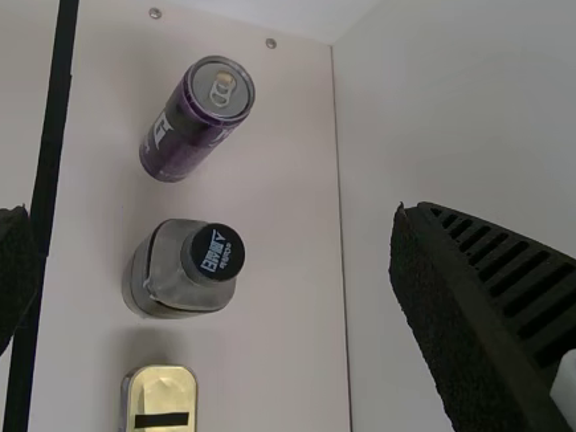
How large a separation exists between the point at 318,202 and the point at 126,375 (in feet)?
0.890

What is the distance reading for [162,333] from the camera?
46.9 cm

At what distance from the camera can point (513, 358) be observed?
7.2 cm

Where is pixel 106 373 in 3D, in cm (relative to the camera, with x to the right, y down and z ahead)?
(-15.4, 13.3, 43.9)

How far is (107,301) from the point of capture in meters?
0.453

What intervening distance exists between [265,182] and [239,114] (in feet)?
0.578

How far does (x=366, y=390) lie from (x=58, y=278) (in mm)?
311

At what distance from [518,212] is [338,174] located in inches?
9.65

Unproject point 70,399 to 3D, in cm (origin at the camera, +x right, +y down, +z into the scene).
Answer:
(-17.8, 15.0, 42.1)

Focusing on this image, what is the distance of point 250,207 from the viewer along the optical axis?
1.784 feet

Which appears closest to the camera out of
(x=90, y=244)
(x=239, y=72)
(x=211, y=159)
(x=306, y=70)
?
(x=239, y=72)

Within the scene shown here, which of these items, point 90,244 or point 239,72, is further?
point 90,244

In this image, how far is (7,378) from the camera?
0.402 metres

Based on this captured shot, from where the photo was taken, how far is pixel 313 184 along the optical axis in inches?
23.15

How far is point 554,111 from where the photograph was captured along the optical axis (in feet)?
1.230

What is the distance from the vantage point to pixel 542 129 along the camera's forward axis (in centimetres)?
38.2

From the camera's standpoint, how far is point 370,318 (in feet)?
1.757

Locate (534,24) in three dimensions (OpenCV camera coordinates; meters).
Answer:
(0.185, -0.144, 0.395)

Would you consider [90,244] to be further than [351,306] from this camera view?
No

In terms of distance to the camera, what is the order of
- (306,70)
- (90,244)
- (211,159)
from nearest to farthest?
1. (90,244)
2. (211,159)
3. (306,70)

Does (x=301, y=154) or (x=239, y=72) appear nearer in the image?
(x=239, y=72)

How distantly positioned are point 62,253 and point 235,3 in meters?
0.328

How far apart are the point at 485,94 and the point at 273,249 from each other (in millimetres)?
249
